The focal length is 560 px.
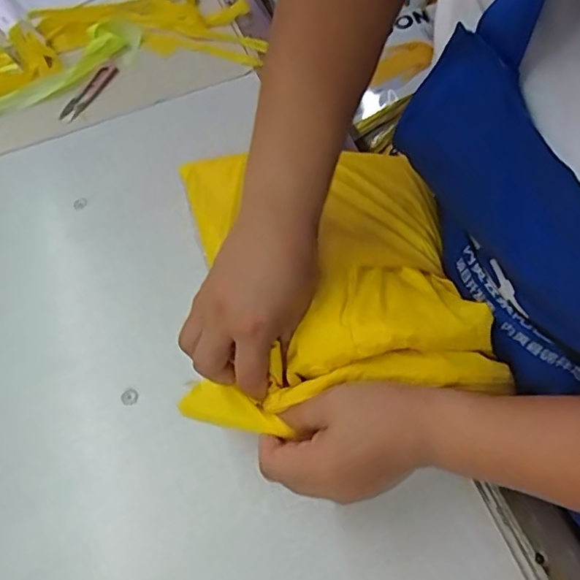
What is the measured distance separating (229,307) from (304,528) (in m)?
0.19

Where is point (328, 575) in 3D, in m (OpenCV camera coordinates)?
(0.029, 0.215, 0.423)

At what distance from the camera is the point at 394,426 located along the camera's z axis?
1.107 ft

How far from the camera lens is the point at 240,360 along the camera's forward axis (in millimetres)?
376

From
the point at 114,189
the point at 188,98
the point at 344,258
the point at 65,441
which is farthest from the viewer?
the point at 188,98

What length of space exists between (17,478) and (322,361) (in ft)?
0.96

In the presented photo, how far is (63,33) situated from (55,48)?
0.03 metres

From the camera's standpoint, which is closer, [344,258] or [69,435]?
[344,258]

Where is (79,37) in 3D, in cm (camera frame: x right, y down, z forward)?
(-29.2, -34.9, 77.8)

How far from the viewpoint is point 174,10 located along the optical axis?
30.92 inches

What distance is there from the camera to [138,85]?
718 millimetres

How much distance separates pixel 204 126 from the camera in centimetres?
66.9

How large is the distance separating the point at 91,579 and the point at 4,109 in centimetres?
57.2

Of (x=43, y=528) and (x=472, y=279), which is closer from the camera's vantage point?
(x=472, y=279)

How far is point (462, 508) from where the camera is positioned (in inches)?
16.79

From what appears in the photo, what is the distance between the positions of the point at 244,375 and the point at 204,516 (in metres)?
0.15

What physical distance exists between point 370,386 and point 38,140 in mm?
543

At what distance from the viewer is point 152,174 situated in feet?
2.10

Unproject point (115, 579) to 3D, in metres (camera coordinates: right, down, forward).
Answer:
(-0.134, 0.222, 0.432)

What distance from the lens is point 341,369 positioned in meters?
0.38

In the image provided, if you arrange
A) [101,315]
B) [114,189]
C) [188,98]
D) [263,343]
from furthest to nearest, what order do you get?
1. [188,98]
2. [114,189]
3. [101,315]
4. [263,343]

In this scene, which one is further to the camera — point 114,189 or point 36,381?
point 114,189

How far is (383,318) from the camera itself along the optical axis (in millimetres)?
372
